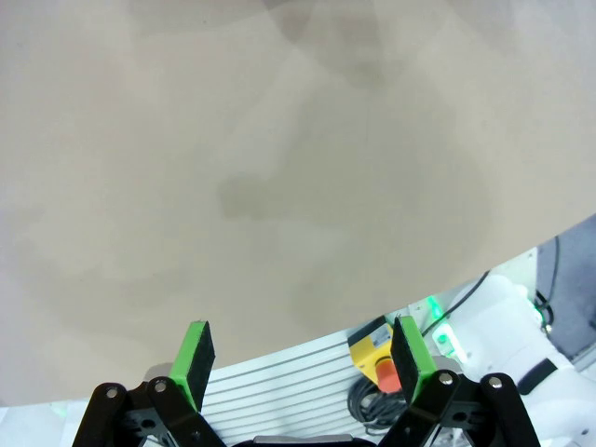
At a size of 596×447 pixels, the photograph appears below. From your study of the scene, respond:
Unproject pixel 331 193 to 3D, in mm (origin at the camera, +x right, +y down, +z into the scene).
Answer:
(26, -29, 264)

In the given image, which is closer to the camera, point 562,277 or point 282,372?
point 282,372

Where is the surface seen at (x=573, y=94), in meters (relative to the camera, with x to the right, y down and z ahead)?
(0.270, -0.133, 0.231)

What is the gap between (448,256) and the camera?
29.8 cm

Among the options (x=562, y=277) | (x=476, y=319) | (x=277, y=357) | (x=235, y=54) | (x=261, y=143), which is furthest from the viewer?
(x=562, y=277)

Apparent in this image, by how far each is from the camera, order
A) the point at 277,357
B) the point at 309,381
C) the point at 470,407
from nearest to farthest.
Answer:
1. the point at 470,407
2. the point at 277,357
3. the point at 309,381

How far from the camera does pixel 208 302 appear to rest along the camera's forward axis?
301 mm

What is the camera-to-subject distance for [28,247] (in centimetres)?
26.4

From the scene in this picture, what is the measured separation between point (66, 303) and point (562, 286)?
179.8 cm

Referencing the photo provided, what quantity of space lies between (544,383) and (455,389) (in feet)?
1.106

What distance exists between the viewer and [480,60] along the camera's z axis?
220 millimetres

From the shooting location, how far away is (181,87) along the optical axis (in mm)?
220

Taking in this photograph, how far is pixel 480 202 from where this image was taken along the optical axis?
276mm

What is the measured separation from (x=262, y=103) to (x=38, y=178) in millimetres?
212

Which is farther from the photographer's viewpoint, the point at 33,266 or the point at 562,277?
the point at 562,277

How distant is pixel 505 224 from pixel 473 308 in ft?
0.688

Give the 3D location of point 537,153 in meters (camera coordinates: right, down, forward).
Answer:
(0.227, -0.073, 0.257)

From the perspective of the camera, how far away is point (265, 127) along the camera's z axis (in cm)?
23.8

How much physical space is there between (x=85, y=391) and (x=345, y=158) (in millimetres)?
440

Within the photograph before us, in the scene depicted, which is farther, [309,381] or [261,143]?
[309,381]

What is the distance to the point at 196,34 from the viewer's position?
0.670ft

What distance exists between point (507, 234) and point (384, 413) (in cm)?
42.4

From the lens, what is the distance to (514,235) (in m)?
0.294
